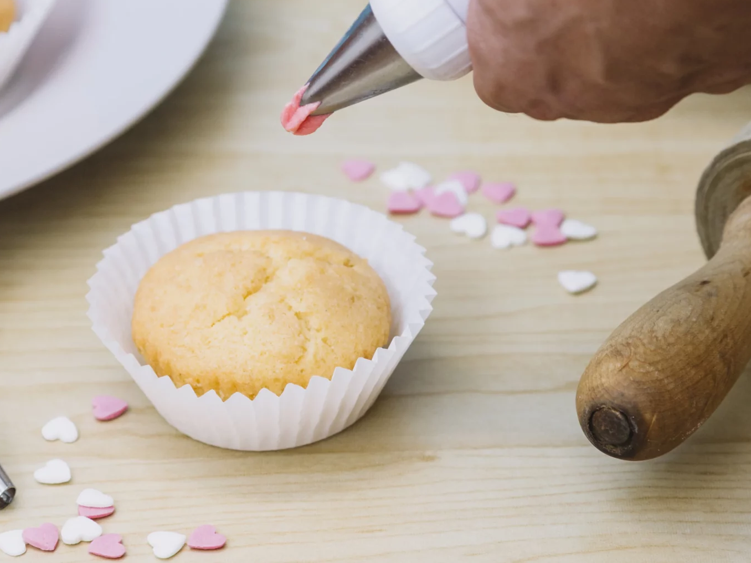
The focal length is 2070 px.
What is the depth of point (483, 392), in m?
0.404
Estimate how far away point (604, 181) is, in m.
0.458
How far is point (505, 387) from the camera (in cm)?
40.5
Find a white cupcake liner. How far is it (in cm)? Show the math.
Pixel: (293, 402)
Endpoints: (94, 325), (430, 305)
Apparent size = √((430 - 94)² + (325 - 305)²) = 337 px
Actual size ≈ 6.6 cm
Depth = focal length · actual size / apparent size = 2070 · 6.6 / 337 = 40.5 cm
